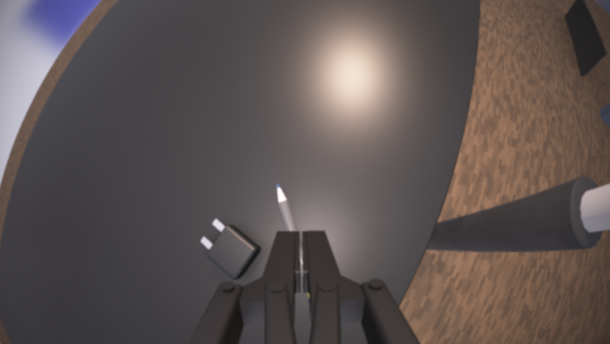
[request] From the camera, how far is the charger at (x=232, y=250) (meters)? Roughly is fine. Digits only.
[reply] 0.21
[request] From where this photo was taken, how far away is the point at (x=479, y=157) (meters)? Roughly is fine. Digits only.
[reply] 1.04
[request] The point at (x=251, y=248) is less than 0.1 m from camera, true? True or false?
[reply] false
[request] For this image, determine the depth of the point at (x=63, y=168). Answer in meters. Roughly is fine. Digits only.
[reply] 0.31
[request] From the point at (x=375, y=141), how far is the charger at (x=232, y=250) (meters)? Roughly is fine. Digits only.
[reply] 0.17
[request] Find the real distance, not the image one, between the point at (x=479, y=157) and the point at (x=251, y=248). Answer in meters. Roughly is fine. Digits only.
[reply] 1.24
